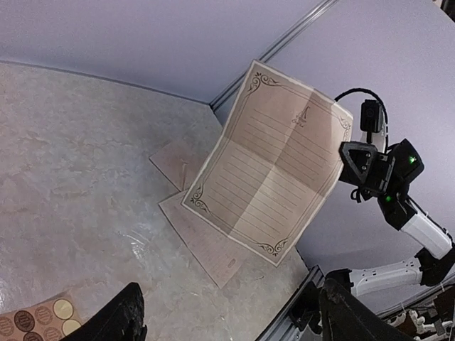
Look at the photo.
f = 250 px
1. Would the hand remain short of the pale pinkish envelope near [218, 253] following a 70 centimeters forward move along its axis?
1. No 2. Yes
1
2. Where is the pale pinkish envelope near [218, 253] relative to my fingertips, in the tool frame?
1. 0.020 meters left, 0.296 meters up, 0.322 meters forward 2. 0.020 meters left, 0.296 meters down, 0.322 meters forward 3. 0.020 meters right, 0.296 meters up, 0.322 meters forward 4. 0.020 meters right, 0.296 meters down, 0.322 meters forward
2
